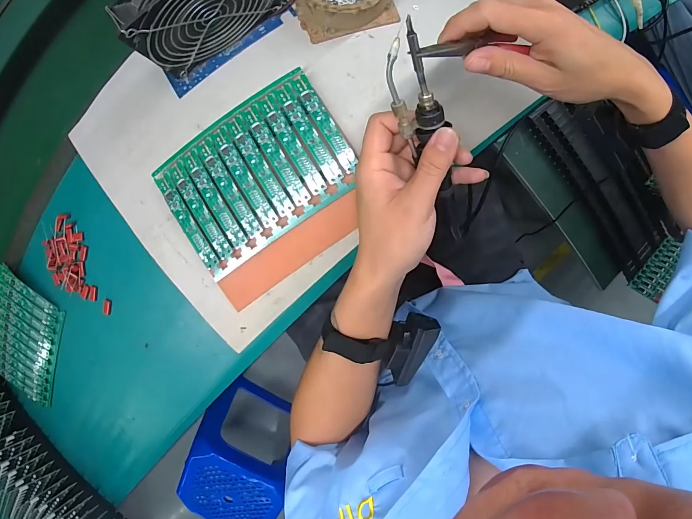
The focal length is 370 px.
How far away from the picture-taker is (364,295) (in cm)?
28.9

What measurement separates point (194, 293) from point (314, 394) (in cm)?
15.2

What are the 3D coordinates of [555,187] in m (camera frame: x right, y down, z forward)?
(0.373, -0.137, 0.586)

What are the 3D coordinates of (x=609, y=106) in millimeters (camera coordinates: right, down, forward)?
(214, -135, 233)

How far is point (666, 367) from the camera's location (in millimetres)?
168

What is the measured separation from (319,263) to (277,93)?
0.158 m

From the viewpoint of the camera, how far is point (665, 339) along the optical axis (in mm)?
176

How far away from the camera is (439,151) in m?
0.242

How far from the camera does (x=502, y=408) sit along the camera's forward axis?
259 millimetres

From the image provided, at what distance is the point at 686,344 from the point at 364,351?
26.1cm

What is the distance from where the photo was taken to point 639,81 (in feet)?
0.584

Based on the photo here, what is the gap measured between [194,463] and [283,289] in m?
0.653

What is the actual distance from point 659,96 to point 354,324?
31.0cm

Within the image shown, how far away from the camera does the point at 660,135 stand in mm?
199

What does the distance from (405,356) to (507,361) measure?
94 mm

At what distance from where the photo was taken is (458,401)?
0.308 meters

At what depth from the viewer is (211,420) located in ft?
2.539

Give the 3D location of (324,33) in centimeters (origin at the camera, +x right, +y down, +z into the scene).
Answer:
(-2.8, -21.1, 30.0)
